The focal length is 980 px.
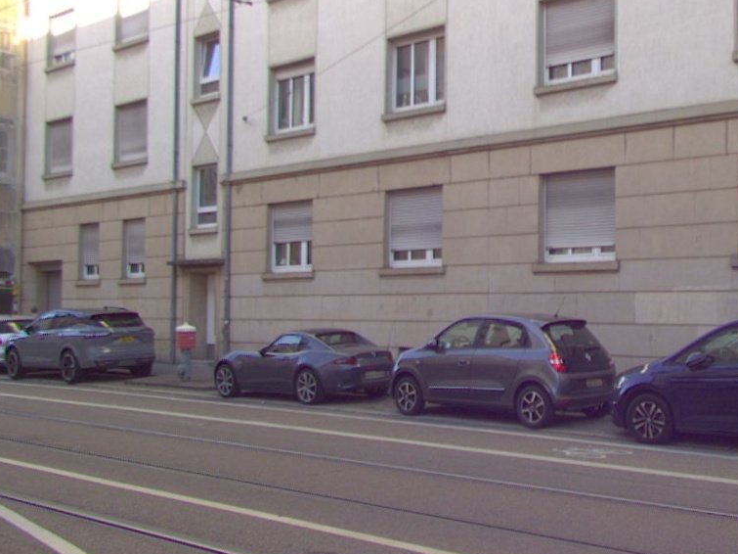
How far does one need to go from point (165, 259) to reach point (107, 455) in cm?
1682

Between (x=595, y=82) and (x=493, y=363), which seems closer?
(x=493, y=363)

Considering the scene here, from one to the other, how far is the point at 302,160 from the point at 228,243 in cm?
328

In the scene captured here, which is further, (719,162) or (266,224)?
(266,224)

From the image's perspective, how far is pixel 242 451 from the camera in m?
10.9

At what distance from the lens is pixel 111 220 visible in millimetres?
29440

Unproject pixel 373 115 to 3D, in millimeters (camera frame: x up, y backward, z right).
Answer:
(3398, -21400, 151)

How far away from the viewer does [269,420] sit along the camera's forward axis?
48.8 feet

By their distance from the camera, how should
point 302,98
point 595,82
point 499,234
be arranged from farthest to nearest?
point 302,98 > point 499,234 > point 595,82

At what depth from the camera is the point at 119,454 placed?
1079 centimetres

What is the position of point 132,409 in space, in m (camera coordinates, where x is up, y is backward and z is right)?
(-2.08, -16.56, -3.71)

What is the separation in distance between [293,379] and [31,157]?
19.5m

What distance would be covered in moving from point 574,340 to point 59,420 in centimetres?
731

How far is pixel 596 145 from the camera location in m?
17.0

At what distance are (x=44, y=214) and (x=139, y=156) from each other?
17.1 ft

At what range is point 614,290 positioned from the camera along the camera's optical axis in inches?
653

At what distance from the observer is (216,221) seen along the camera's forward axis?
25.7 m

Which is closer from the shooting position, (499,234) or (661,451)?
(661,451)

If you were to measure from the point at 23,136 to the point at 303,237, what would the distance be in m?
14.4

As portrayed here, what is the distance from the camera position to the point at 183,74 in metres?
26.9

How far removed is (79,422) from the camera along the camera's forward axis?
14322 millimetres

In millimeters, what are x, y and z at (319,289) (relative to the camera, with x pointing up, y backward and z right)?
(-263, -22523, -1049)

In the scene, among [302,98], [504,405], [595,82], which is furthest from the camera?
[302,98]
